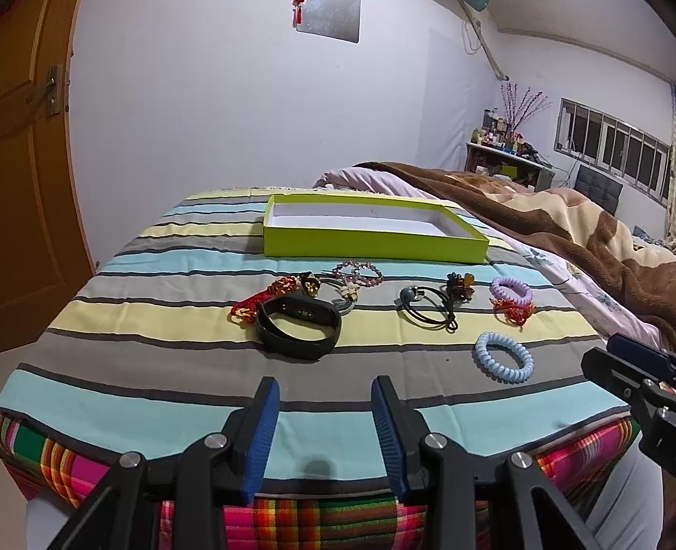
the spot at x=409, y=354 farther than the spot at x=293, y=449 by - 2.9 inches
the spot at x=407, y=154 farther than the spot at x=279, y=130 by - 22.1 inches
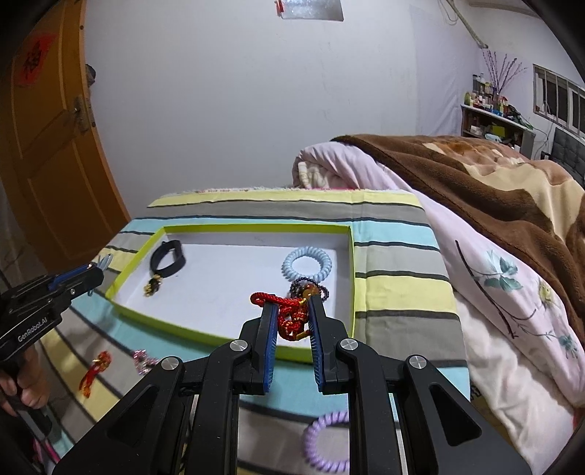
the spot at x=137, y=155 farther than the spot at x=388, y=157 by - 19.3 inches
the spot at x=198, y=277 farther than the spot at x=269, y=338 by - 7.0 inches
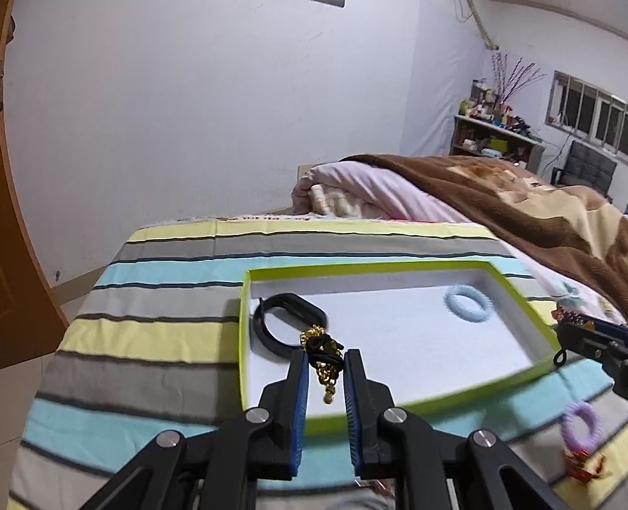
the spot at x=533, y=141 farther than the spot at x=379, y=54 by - 9.8 inches
